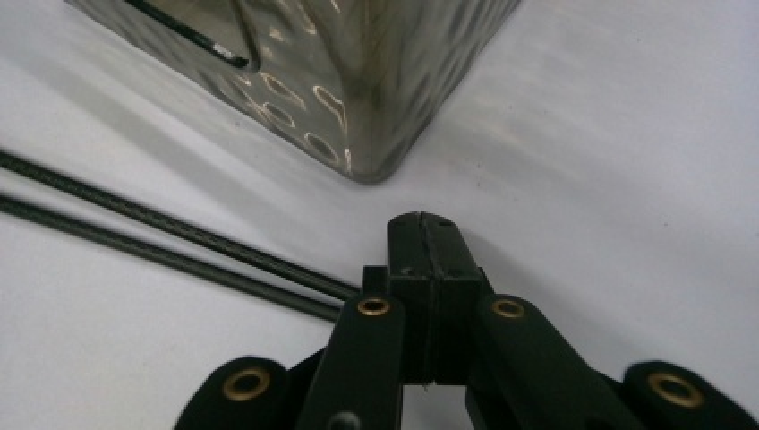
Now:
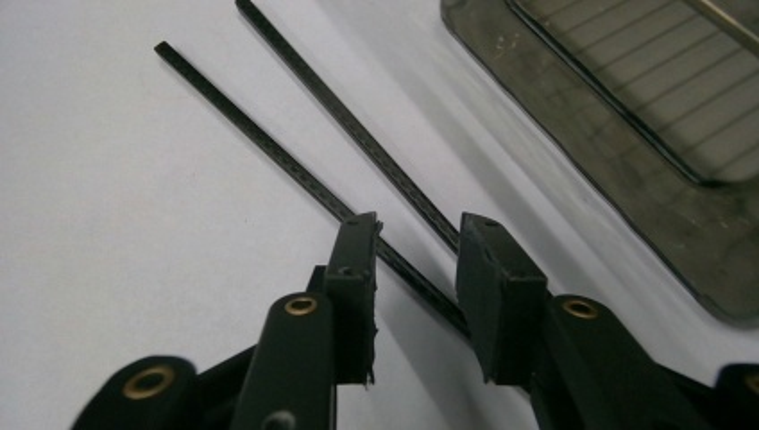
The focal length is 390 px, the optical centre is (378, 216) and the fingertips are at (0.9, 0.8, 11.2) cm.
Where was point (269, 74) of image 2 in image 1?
out of view
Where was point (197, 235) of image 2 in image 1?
out of view
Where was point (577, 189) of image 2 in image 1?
[228, 116]
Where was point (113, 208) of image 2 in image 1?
out of view
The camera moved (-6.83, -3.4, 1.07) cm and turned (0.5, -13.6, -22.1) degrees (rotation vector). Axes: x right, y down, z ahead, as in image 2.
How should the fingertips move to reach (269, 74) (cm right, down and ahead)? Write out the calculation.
In image 1: out of view, so can't triangulate
Estimated depth ≈ 15.8 cm
Right of the camera = (x - centre x) * depth / focal length = (269 - 378) * 15.8 / 390 = -4.4 cm
Down from the camera = (y - centre y) * depth / focal length = (74 - 216) * 15.8 / 390 = -5.8 cm
From the fingertips = (right, down, depth) - fingertips = (-4.4, -5.8, 15.8) - (0.9, 0.8, 11.2) = (-5.3, -6.6, 4.6) cm
If I closed now, would that point be between the fingertips? no
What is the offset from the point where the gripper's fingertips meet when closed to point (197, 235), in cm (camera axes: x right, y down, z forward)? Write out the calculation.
In image 1: out of view, so can't triangulate
Estimated depth ≈ 13.3 cm
Right of the camera = (x - centre x) * depth / focal length = (197 - 378) * 13.3 / 390 = -6.2 cm
Down from the camera = (y - centre y) * depth / focal length = (235 - 216) * 13.3 / 390 = 0.6 cm
From the fingertips = (right, down, depth) - fingertips = (-6.2, 0.6, 13.3) - (0.9, 0.8, 11.2) = (-7.1, -0.2, 2.1) cm
If I closed now, would that point be between the fingertips? no
